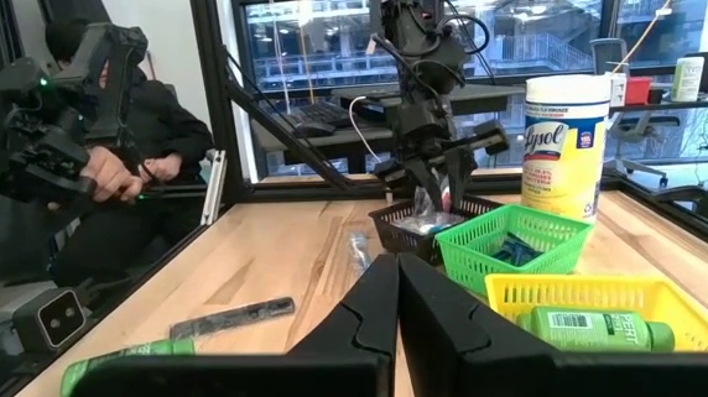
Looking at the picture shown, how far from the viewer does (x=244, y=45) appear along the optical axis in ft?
11.554

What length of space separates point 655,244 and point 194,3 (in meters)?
0.815

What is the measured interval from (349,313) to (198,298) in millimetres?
464

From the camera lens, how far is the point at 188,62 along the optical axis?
332.0 centimetres

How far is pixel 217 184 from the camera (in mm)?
764

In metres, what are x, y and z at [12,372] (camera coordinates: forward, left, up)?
(0.375, 0.315, -0.161)

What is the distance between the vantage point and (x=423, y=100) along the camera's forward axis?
1.685 feet

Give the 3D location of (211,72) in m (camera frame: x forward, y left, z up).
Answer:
(0.742, 0.263, 0.232)

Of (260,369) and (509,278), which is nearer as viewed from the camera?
(260,369)

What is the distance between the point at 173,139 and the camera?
1.730 m

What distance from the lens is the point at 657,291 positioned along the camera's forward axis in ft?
1.108

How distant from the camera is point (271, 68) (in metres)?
3.557

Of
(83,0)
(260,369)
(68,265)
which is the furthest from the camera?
(83,0)

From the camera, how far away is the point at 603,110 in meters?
0.529

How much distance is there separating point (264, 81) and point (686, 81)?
9.899ft

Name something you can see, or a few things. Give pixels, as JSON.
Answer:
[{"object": "person", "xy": [107, 161]}]

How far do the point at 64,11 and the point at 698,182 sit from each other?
4569 millimetres

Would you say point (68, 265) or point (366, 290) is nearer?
point (366, 290)
